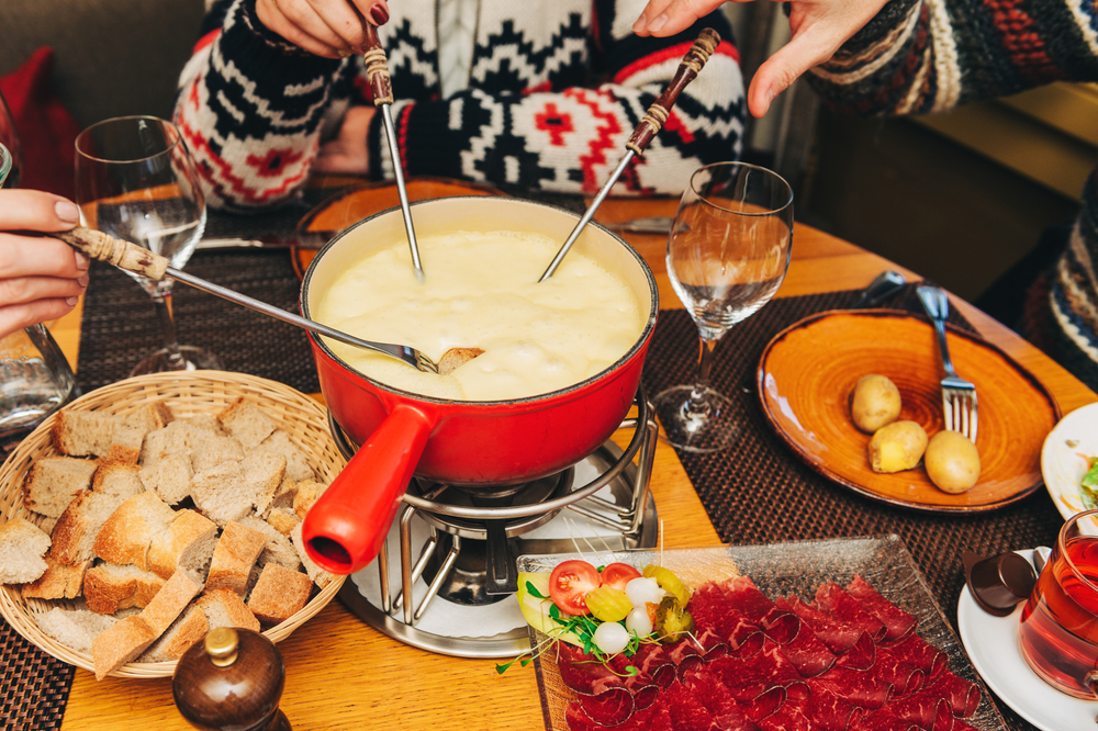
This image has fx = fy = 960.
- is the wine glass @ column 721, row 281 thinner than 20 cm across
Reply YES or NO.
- YES
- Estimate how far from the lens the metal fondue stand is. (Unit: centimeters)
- 58.5 cm
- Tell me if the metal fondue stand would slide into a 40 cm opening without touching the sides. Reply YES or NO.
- YES
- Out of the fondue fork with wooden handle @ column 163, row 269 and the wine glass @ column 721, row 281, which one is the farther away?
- the wine glass
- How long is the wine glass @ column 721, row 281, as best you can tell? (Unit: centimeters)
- 20.2 cm
